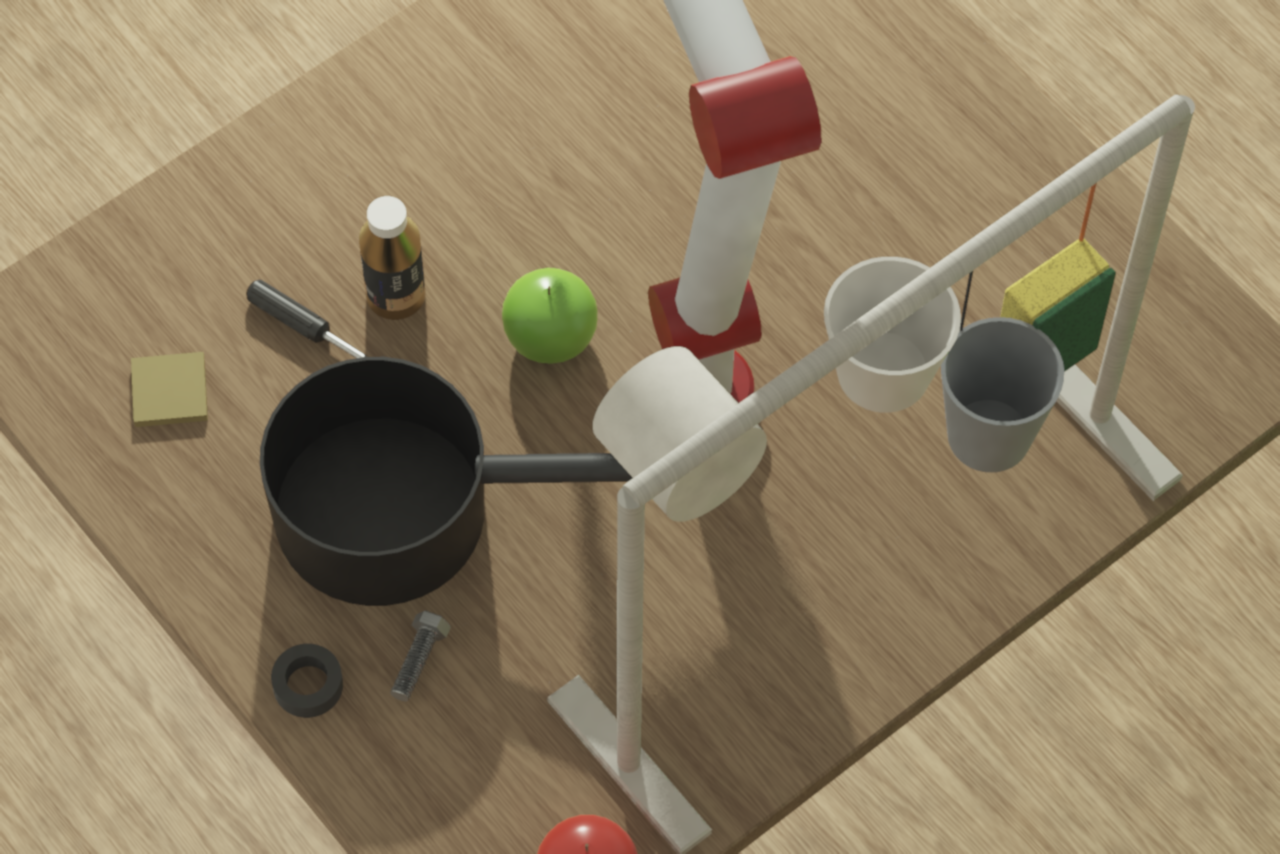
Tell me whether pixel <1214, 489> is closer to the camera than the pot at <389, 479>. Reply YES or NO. NO.
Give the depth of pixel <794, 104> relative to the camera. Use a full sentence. The depth of pixel <794, 104> is 2.20 m.
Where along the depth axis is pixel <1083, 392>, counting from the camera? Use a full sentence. The picture puts pixel <1083, 392> at a depth of 2.71 m.
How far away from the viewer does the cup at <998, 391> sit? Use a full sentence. The camera depth at the cup at <998, 391> is 2.42 m.
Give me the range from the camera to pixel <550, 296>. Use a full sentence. The estimated depth of pixel <550, 296> from the camera is 2.69 m.
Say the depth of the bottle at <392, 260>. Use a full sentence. From the lens, the bottle at <392, 260> is about 2.68 m away.
